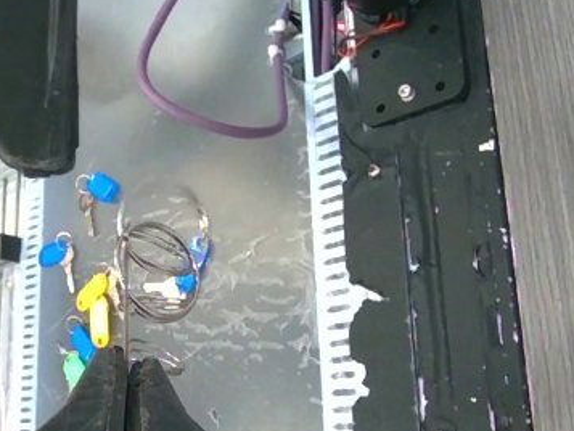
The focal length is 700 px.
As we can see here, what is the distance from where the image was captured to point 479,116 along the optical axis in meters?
0.452

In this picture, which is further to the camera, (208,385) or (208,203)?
(208,203)

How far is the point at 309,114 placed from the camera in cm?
53.0

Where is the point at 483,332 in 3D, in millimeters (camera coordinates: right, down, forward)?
(108, 67, 419)

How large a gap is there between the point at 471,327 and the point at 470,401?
0.042 m

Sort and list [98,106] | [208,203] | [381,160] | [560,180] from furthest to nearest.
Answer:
[98,106]
[208,203]
[381,160]
[560,180]

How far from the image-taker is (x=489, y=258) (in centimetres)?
42.7

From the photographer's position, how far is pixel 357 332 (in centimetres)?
46.2

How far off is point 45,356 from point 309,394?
0.313m

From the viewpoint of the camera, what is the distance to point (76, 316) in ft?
2.104

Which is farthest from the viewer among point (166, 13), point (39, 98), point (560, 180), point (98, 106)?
point (98, 106)

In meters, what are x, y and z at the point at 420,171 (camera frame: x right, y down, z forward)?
(0.080, -0.026, 0.466)

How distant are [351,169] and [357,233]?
45 mm

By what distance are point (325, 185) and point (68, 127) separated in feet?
1.244

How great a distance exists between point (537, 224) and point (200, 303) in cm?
25.1

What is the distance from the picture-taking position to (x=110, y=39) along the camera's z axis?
2.331ft

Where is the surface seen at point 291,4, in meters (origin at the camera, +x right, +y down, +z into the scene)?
(0.001, -0.163, 0.568)

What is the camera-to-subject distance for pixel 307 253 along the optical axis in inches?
19.74

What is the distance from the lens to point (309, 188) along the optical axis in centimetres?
51.4

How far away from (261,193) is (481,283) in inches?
7.15

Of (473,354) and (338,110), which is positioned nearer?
(473,354)

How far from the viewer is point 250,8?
0.595m

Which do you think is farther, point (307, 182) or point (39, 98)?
point (307, 182)
